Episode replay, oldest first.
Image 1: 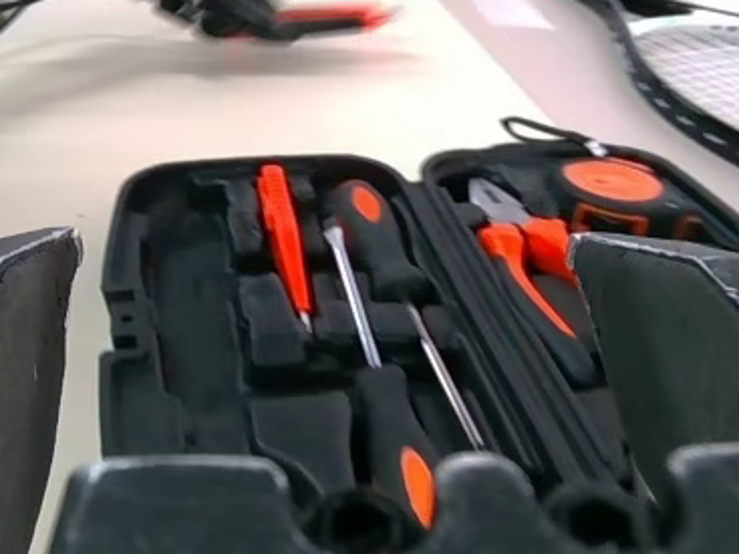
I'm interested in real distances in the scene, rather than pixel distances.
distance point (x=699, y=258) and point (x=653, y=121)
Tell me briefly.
Close to 50.8 cm.
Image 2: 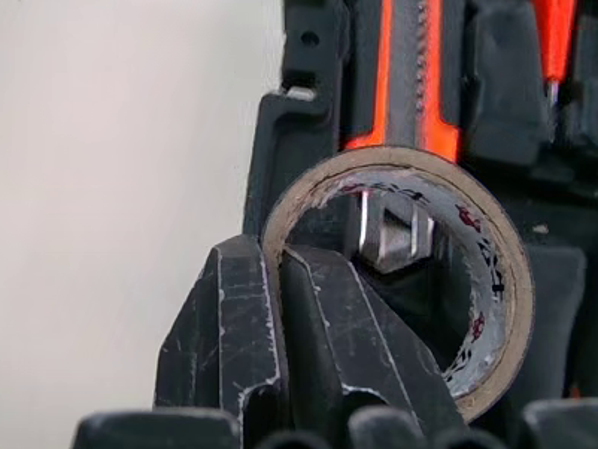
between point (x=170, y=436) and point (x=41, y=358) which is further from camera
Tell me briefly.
Point (x=41, y=358), by depth.
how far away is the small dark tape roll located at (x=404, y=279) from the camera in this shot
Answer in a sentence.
The camera is 13.8 cm from the small dark tape roll located at (x=404, y=279).
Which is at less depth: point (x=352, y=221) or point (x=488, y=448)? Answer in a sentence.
The nearer one is point (x=488, y=448).
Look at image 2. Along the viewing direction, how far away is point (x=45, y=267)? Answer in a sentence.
That's 14.9 cm.
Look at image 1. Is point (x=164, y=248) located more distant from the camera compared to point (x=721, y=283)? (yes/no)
yes
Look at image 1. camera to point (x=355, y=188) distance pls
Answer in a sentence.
The camera is 38.1 cm from point (x=355, y=188).
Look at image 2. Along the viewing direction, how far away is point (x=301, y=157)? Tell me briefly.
14.1 cm from the camera.
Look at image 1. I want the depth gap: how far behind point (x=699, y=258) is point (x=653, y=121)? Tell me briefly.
47.2 cm farther.
